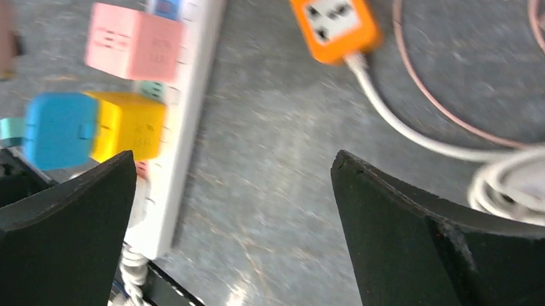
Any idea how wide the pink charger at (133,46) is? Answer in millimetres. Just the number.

57

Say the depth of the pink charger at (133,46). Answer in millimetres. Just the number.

286

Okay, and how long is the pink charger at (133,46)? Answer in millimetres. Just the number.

83

